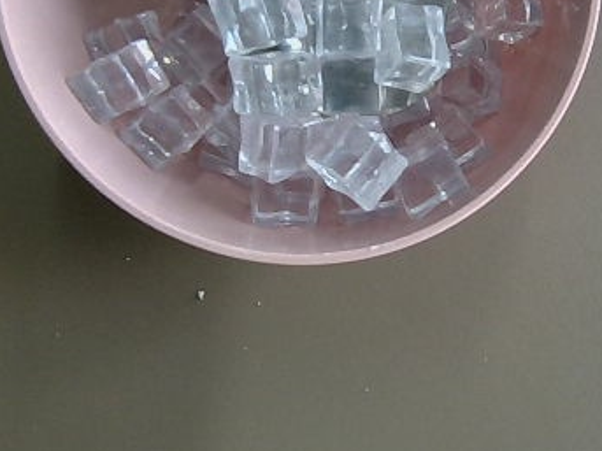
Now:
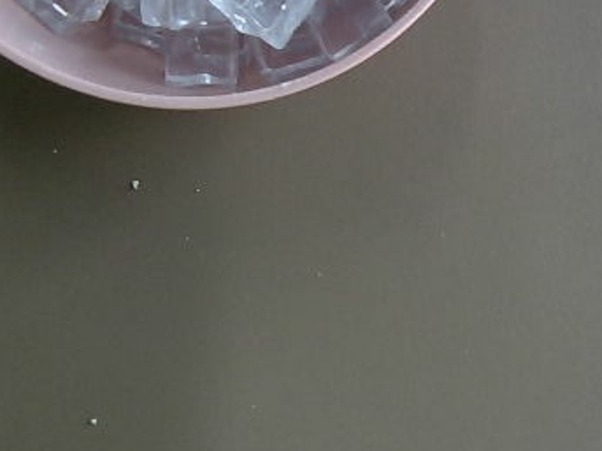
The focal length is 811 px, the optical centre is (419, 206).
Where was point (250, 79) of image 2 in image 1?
[326, 218]
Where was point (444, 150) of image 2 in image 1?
[492, 279]
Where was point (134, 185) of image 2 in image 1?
[199, 295]
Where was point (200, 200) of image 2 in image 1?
[261, 313]
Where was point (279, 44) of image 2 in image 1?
[369, 207]
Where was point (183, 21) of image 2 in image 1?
[278, 173]
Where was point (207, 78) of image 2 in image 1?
[288, 215]
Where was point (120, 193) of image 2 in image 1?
[185, 302]
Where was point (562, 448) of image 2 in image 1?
out of view
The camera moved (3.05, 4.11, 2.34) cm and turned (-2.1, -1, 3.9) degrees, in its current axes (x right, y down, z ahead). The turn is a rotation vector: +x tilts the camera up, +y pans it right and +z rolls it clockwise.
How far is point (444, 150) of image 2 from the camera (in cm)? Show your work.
Same point in image 1: (492, 279)
Lens distortion: small
Without the rotation = (492, 279) rotated by (2.1, 1, -3.9) degrees = (510, 244)
Disparity in y = 244 - 150 = 94 px
Pixels from centre = 244 - 206 = 38 px
Depth = (focal length · move down - pixels from centre · move ahead) / disparity = (811 · 4.11 - 38 · 2.34) / 94 = (3333.21 - 88.92) / 94 = 3244.29 / 94 = 34.5 cm
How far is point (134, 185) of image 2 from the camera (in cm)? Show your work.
Same point in image 1: (199, 295)
Lens distortion: small
Without the rotation = (199, 295) rotated by (2.1, 1, -3.9) degrees = (220, 279)
Disparity in y = 279 - 185 = 94 px
Pixels from centre = 279 - 206 = 73 px
Depth = (focal length · move down - pixels from centre · move ahead) / disparity = (811 · 4.11 - 73 · 2.34) / 94 = (3333.21 - 170.82) / 94 = 3162.39 / 94 = 33.6 cm
